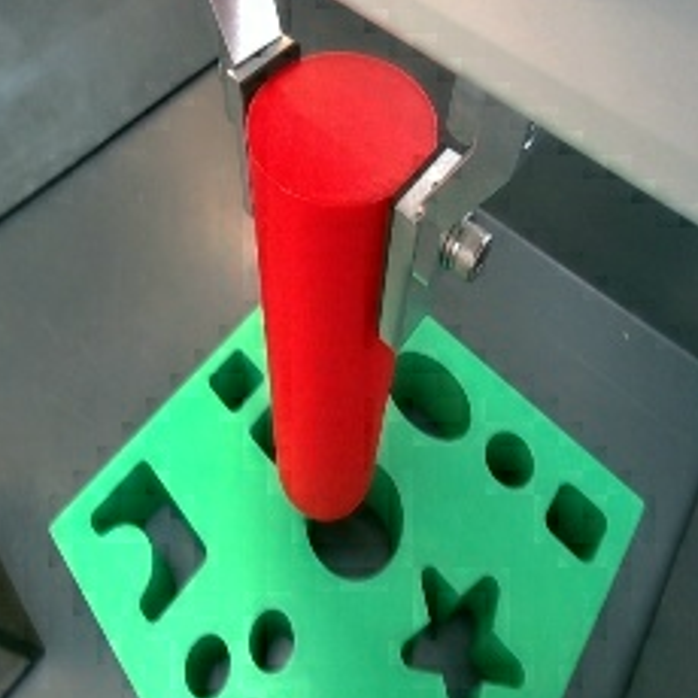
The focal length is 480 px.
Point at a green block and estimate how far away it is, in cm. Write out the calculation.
Location: (502, 532)
Opposite edges: (53, 525), (635, 525)
Apparent span = 635 - 53 = 582 px
True span ~ 31.2 cm
Depth = focal length * true span / apparent span = 480 * 31.2 / 582 = 25.7 cm
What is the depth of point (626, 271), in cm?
35.6
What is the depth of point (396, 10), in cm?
8.3
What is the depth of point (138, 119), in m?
0.504
